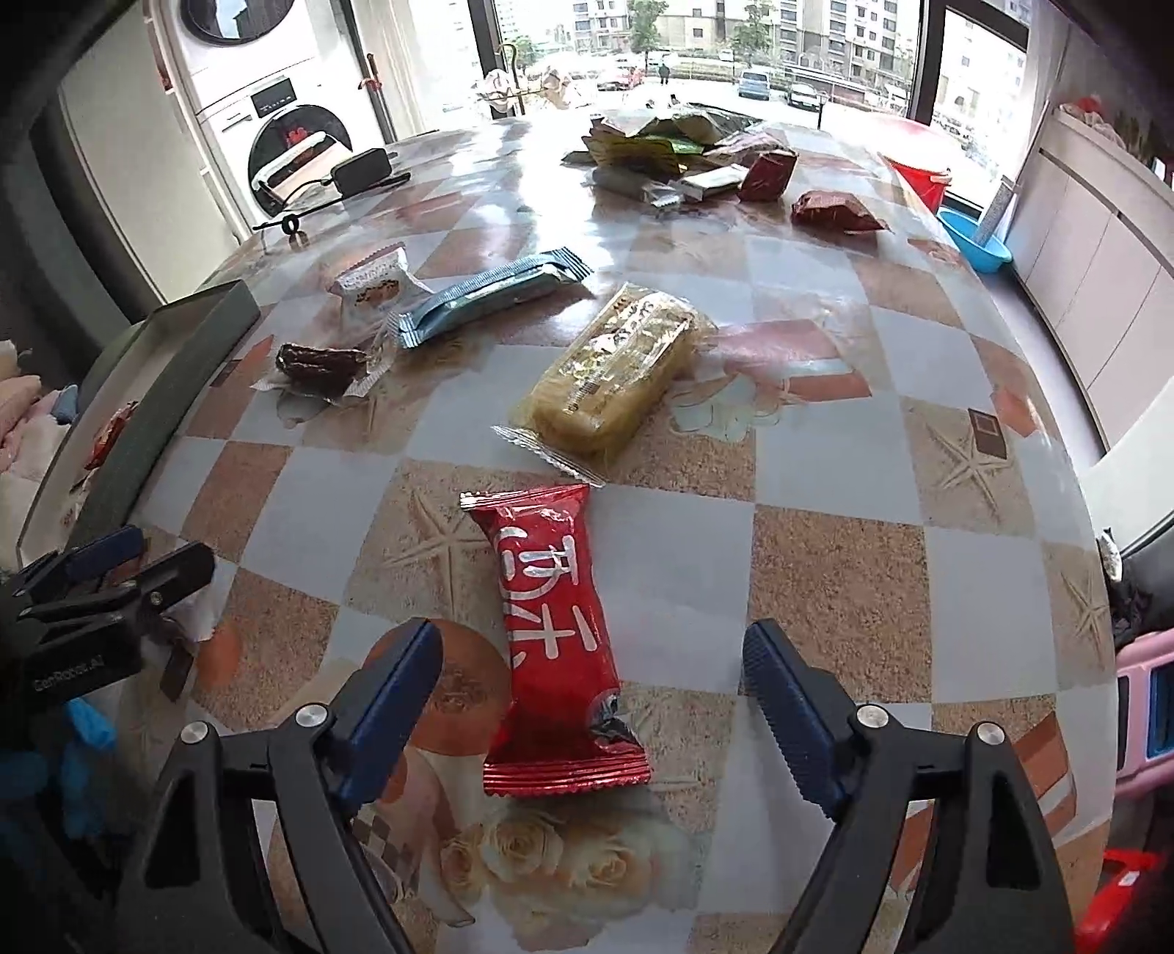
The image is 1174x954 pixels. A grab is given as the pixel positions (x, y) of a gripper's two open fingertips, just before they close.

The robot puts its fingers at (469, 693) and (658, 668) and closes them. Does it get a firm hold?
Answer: Yes

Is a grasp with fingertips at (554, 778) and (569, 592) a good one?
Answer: No

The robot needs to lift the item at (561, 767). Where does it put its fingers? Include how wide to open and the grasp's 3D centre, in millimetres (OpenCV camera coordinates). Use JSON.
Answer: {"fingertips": [[481, 645], [646, 615]], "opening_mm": 47, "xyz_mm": [-8, 36, 121]}

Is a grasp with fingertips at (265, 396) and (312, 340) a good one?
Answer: Yes

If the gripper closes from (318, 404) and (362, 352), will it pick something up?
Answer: Yes

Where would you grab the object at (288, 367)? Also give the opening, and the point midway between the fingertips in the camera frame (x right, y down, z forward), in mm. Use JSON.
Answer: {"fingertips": [[293, 410], [371, 343]], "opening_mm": 52, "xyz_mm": [-128, -62, 192]}

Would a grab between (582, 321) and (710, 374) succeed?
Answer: Yes

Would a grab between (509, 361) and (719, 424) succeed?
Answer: Yes

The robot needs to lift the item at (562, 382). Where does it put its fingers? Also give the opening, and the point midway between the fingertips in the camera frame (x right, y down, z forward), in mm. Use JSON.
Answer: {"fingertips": [[557, 346], [690, 402]], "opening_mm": 62, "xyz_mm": [11, -50, 169]}

